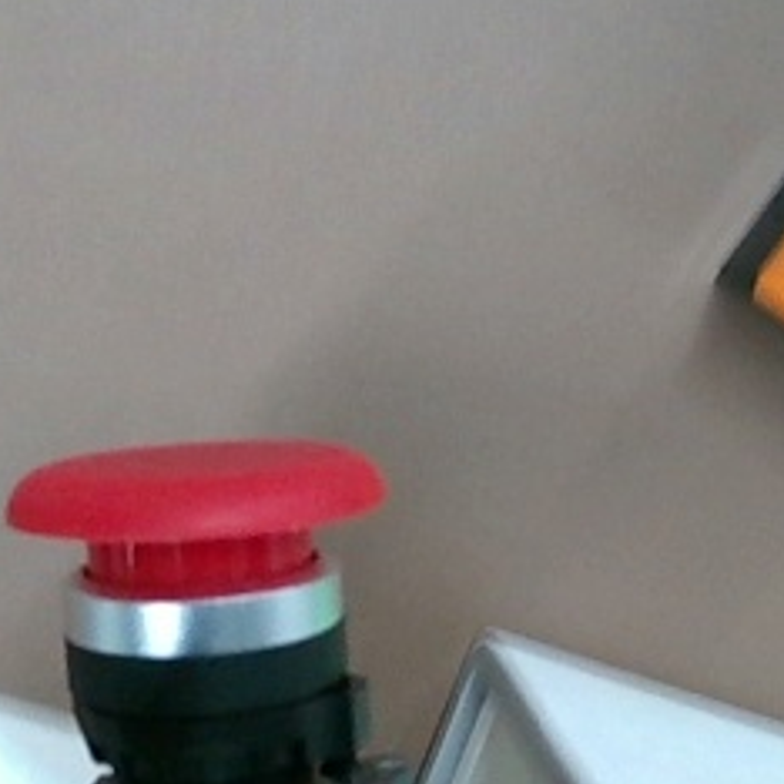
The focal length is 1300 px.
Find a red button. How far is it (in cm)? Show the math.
Pixel: (172, 517)
Endpoints: (40, 534), (377, 503)
Size in the image = √((377 - 40)² + (534 - 503)²) = 338 px
Actual size ≈ 3.6 cm
Distance = focal length · actual size / size in the image = 1300 · 3.6 / 338 = 13.8 cm
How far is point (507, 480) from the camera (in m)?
0.427
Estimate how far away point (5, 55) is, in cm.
38.5
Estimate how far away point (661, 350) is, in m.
0.420
